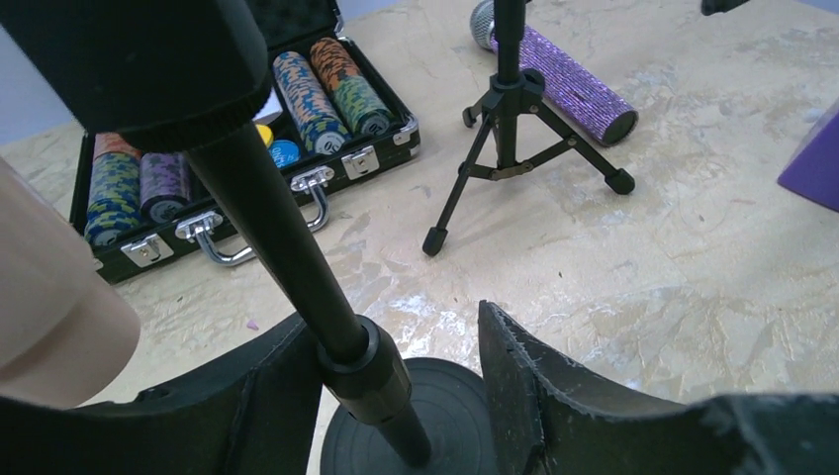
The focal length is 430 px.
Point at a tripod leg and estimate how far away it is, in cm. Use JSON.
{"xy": [432, 244], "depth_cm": 31.2}
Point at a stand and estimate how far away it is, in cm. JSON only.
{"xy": [511, 99], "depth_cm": 28.0}
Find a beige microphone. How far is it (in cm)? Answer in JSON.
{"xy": [68, 322], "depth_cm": 7.3}
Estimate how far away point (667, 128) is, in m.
0.37
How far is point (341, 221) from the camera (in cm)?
35.4
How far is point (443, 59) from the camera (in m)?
0.49
